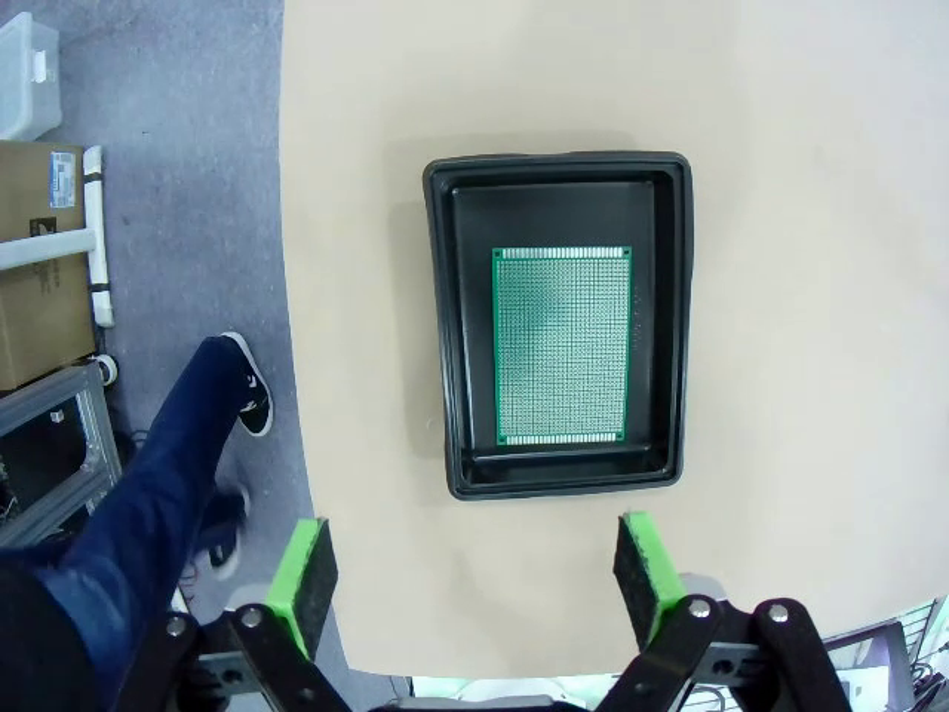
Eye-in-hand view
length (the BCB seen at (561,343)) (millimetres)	119
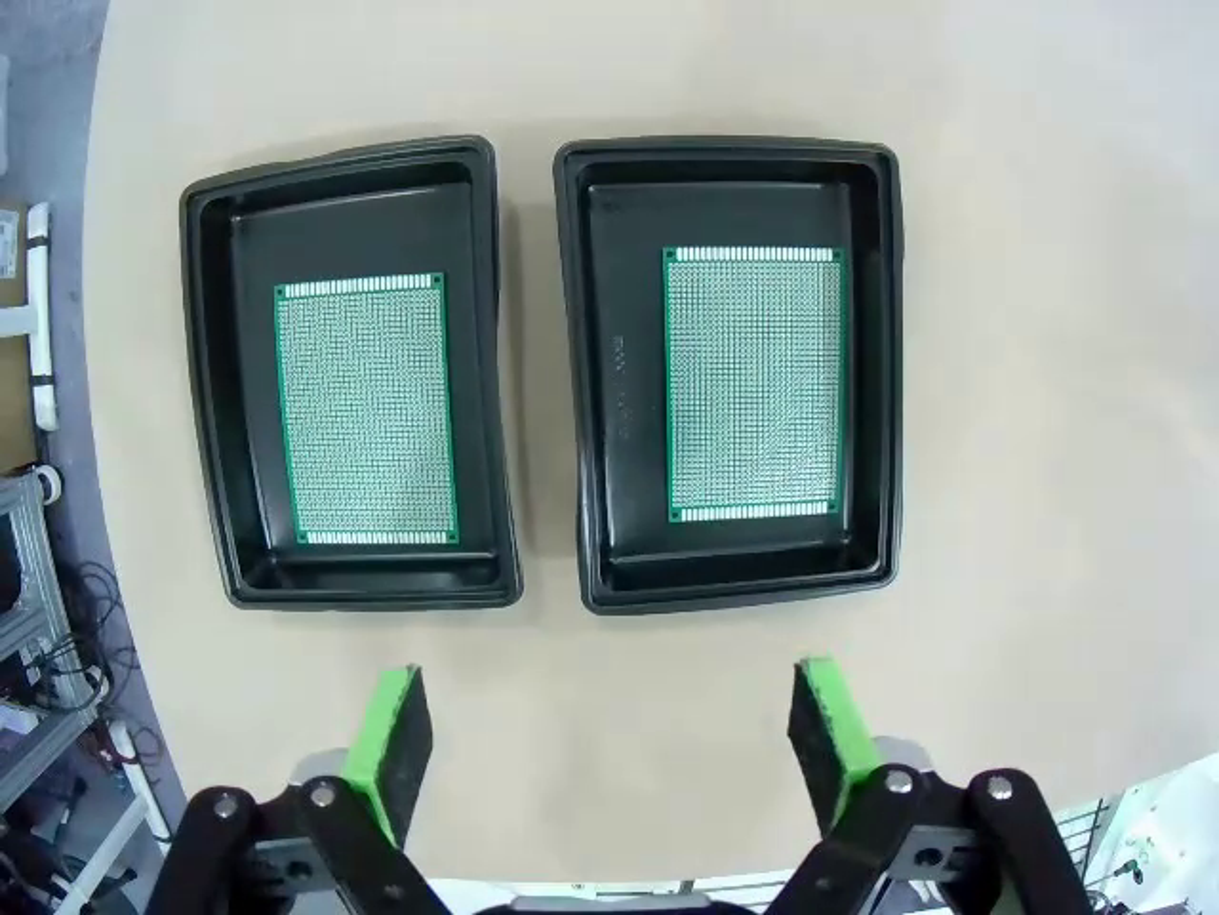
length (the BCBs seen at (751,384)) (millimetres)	120
